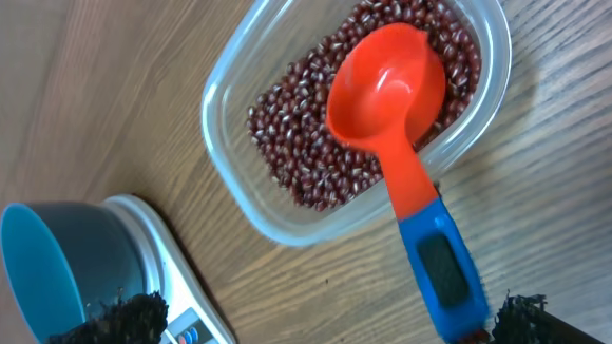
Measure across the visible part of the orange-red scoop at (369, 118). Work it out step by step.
Actual size ≈ 5.6 cm
Endpoints: (327, 116), (430, 123)
Size in pixels = sqrt((430 - 327)^2 + (123 - 116)^2) = 103 px
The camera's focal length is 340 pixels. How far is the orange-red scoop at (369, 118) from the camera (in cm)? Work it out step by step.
Depth = focal length * actual size / size in pixels = 340 * 5.6 / 103 = 18.5 cm
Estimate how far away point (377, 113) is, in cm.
18.1
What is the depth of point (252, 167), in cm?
21.3
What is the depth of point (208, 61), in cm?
30.1
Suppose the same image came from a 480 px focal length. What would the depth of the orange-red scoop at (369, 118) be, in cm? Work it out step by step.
Depth = focal length * actual size / size in pixels = 480 * 5.6 / 103 = 26.1 cm
